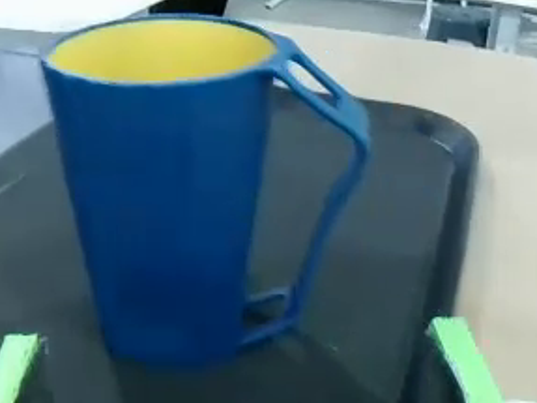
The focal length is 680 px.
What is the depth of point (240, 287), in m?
0.247
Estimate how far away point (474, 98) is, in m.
0.507
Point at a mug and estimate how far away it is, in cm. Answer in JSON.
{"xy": [178, 188], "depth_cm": 20.9}
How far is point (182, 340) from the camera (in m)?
0.243
